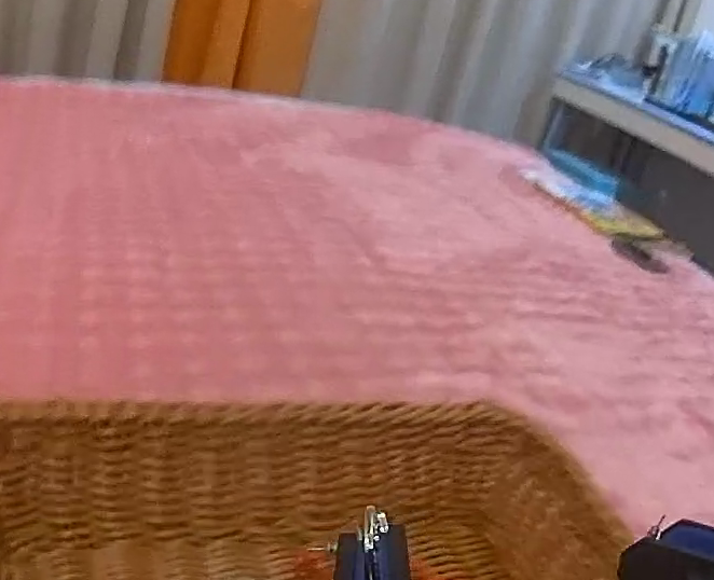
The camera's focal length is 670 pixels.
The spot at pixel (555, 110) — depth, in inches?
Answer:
It's about 86 inches away.
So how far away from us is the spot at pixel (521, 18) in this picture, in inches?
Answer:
About 79 inches from the camera.
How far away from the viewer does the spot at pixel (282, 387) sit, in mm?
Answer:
406 millimetres, roughly.
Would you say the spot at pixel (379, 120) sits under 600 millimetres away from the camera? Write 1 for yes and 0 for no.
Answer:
0
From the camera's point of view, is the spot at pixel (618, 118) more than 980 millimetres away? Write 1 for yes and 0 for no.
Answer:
1
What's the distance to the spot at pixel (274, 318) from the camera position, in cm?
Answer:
Estimated at 48 centimetres.
